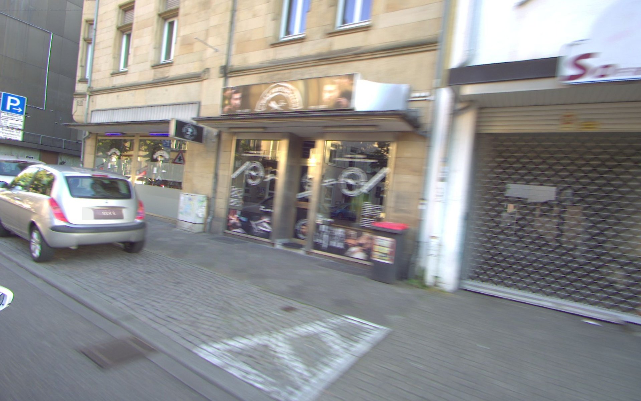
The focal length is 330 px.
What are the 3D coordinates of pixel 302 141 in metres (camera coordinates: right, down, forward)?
(-0.51, -1.71, 8.64)

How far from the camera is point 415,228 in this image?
21.2 ft

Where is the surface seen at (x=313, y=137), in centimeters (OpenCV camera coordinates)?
(-22, -175, 838)

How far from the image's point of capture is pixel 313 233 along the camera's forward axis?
7721 mm

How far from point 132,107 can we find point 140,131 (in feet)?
4.87

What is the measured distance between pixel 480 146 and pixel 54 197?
743cm

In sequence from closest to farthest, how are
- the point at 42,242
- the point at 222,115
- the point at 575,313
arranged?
the point at 42,242 → the point at 575,313 → the point at 222,115

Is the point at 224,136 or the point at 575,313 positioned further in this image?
the point at 224,136

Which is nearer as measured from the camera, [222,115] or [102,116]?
[222,115]

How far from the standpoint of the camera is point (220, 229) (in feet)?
30.4

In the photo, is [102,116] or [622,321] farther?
[102,116]

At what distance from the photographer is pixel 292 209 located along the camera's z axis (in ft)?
28.5

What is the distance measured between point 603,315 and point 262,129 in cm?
741

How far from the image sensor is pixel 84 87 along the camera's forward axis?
47.5 feet

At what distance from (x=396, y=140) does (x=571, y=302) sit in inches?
180

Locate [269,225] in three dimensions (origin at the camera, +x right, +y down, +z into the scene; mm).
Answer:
(-1342, 386, 8433)

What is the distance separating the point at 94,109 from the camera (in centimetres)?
1362

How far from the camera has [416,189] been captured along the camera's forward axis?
255 inches

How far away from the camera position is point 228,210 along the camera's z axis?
9.27 metres

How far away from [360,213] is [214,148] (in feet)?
15.9

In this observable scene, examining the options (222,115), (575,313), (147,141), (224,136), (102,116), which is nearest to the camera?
(575,313)

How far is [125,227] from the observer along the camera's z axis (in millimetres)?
5870

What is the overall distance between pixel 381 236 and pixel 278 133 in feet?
13.2
